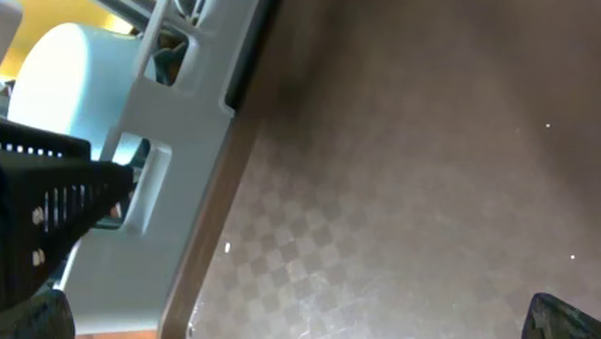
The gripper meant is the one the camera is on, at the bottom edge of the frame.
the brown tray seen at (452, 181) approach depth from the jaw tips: 16.0 cm
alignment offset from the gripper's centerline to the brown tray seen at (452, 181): 8.9 cm to the right, 4.5 cm down
